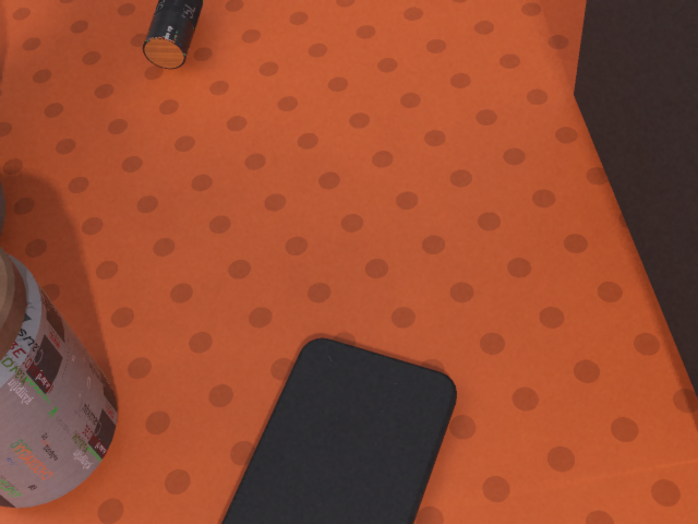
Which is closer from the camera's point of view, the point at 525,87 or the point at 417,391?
the point at 417,391

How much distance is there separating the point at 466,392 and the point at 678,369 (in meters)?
0.097

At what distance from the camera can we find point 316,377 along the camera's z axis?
0.432 m

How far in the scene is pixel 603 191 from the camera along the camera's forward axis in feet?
1.581

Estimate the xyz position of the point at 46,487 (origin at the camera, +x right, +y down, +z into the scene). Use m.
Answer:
(-0.131, 0.097, 0.403)

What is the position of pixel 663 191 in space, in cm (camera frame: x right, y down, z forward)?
(13.7, -3.1, 40.8)

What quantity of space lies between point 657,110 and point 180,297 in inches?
9.60

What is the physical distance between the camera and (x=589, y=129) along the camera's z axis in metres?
0.502

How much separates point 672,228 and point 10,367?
0.277 meters

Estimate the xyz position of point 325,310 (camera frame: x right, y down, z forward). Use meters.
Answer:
(-0.012, 0.024, 0.460)

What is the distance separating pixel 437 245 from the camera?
47.5cm

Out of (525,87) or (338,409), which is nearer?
(338,409)

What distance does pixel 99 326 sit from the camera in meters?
0.469

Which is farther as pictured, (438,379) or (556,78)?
(556,78)

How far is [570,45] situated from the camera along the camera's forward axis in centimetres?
54.1

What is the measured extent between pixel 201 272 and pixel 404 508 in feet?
0.540

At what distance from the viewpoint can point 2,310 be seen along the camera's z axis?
33.6 cm

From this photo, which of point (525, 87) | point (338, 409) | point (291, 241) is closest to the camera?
point (338, 409)

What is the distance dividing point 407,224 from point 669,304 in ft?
0.442

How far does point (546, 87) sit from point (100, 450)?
0.306 meters

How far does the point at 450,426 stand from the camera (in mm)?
420

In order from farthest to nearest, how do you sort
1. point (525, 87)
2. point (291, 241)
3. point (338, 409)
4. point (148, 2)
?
point (148, 2) > point (525, 87) > point (291, 241) > point (338, 409)

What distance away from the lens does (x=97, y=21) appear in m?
0.595
